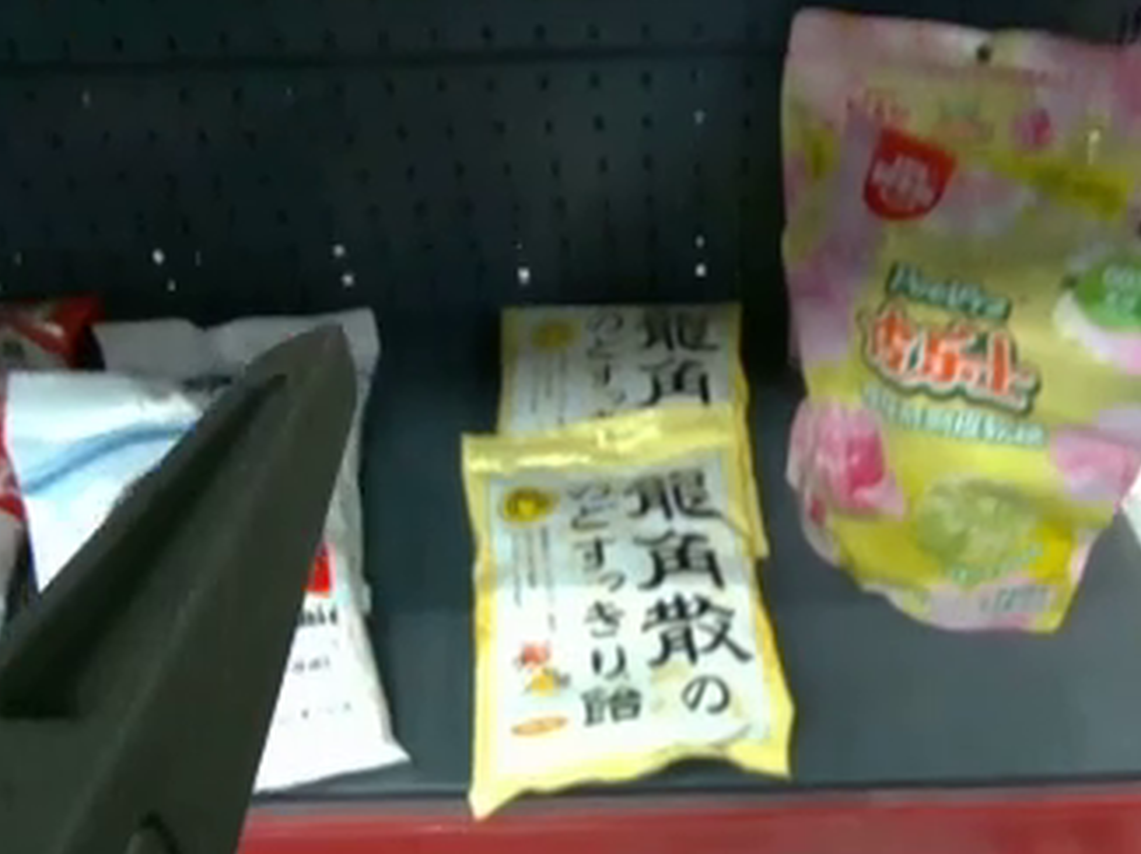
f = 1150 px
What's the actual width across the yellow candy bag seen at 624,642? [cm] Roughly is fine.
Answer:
About 11 cm.
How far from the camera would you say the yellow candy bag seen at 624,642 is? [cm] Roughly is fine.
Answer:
About 46 cm.
